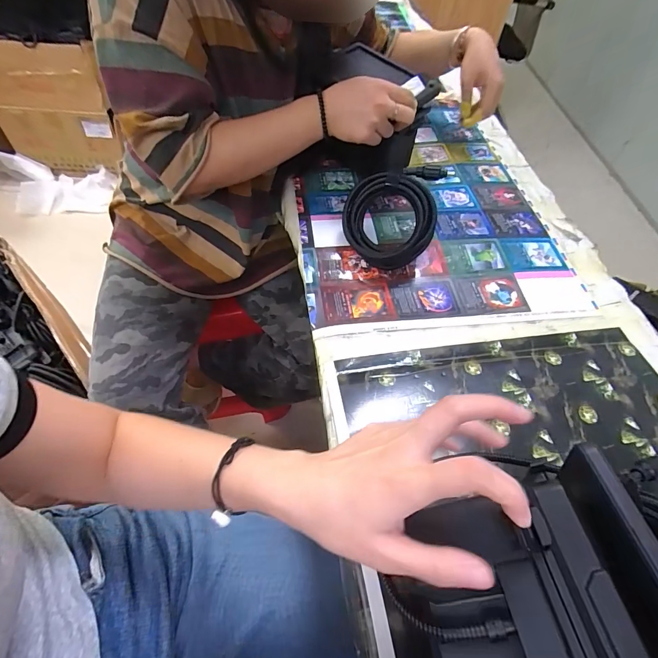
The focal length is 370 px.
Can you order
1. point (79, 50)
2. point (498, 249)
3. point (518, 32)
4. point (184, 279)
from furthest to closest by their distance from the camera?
1. point (518, 32)
2. point (79, 50)
3. point (184, 279)
4. point (498, 249)

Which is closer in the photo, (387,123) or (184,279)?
(387,123)

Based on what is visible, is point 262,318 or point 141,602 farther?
point 262,318

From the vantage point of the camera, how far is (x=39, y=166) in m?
1.50

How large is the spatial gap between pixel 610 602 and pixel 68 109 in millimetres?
1869

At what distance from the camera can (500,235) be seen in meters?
0.55

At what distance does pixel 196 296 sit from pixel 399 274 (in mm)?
349

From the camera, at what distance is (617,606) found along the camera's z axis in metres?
0.19

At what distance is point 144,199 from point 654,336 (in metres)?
0.76

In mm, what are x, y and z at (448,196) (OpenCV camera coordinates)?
(190, -211, 588)

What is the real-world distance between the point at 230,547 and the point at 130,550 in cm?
9.9

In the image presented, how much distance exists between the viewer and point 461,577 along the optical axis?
197 millimetres

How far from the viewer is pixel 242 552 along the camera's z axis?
0.41 m

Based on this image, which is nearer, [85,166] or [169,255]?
[169,255]

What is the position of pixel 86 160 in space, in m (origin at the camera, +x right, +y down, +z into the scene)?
(-0.985, -0.684, 1.497)

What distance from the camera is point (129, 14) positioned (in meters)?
0.39

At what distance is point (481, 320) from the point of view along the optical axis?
0.46 meters

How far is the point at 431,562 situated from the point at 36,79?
1838 mm

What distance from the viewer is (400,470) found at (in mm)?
216

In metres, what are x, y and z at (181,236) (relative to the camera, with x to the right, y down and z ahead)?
(-0.249, -0.156, 0.624)

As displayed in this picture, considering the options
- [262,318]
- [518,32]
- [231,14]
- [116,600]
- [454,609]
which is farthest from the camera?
[518,32]

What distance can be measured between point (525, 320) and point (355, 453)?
13.26 inches

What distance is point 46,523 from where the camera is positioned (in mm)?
344
